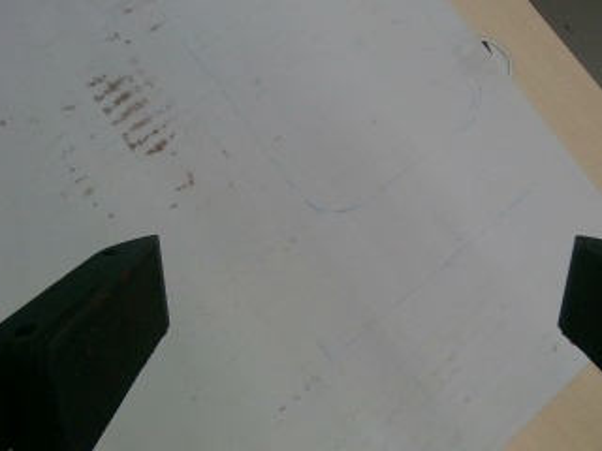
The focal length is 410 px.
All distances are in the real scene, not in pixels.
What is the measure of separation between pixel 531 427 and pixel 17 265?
36.8cm

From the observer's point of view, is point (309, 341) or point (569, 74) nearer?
point (309, 341)

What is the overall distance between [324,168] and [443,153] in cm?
9.5

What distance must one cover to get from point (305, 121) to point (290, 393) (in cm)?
19.4

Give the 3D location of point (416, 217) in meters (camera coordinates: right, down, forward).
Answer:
(0.087, -0.006, 0.302)

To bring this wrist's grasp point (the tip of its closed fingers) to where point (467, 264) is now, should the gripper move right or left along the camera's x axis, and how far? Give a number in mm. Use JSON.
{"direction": "right", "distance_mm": 110}

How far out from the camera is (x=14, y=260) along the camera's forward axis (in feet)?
0.898

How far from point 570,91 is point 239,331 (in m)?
0.352

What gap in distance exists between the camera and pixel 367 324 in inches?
11.20

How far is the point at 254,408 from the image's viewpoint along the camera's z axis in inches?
10.58

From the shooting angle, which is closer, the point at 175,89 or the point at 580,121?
the point at 175,89

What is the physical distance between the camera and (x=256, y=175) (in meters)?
0.297

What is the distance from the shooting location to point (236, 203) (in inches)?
11.50

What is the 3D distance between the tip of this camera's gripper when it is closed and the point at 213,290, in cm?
18.8

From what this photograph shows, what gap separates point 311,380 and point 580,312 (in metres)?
0.213

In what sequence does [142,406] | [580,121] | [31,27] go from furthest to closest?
[580,121], [31,27], [142,406]

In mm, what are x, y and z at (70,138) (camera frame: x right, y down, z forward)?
(-159, -61, 291)

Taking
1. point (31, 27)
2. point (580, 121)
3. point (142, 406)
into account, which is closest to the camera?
point (142, 406)

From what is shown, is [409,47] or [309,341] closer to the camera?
[309,341]

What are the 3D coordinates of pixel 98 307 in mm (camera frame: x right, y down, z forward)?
(-33, 14, 69)

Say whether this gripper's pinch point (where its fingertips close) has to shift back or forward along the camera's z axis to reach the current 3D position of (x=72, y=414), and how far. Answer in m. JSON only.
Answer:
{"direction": "back", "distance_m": 0.049}

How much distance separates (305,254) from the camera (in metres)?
0.290

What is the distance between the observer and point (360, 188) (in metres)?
0.302

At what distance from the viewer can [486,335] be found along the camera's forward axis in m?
0.290

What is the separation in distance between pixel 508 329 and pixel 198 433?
22.7 centimetres

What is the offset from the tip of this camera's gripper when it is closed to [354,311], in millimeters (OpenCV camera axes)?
(23, 54, 174)

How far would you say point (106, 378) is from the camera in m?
0.072
